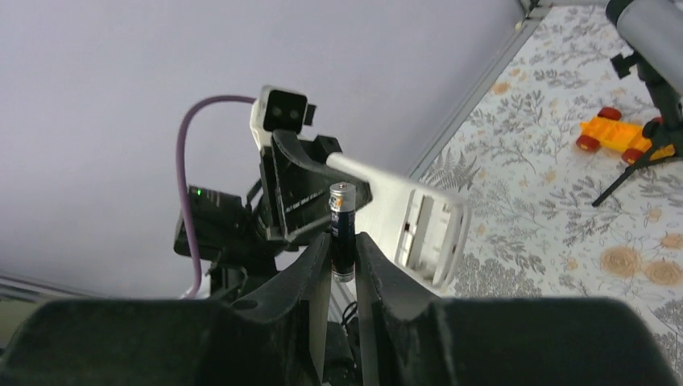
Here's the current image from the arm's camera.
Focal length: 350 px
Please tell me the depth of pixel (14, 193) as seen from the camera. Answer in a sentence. The scene depth at pixel (14, 193) is 56.8 cm.
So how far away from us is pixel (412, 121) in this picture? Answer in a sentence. The depth of pixel (412, 121) is 79.0 cm.
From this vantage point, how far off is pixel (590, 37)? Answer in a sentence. From where the picture was taken, pixel (590, 37) is about 58.6 cm away.
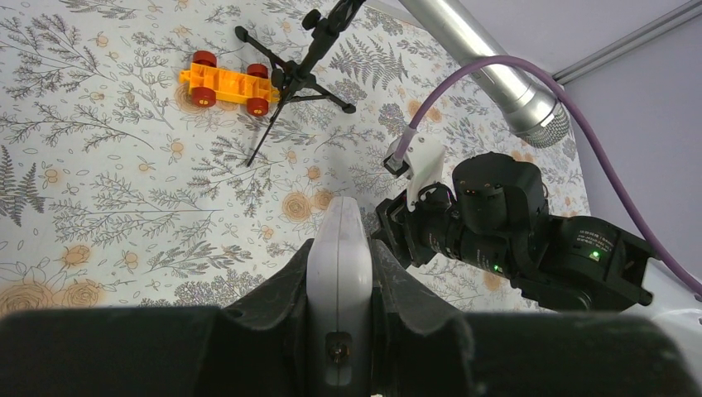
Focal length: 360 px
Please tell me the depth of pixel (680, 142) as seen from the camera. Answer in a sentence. The scene depth at pixel (680, 142) is 71.2 cm.
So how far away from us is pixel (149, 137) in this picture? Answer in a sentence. The depth of pixel (149, 137) is 39.4 cm.
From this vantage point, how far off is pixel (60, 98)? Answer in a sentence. From where the picture was taken, pixel (60, 98) is about 36.1 cm away.
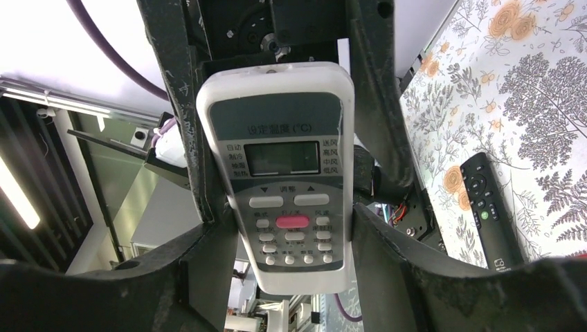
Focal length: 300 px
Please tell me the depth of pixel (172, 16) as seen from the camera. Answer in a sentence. The scene depth at pixel (172, 16) is 13.0 cm.
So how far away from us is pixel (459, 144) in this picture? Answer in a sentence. The depth of pixel (459, 144) is 42.4 cm.
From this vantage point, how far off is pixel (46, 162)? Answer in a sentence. From where the picture was taken, pixel (46, 162) is about 280.4 cm away.
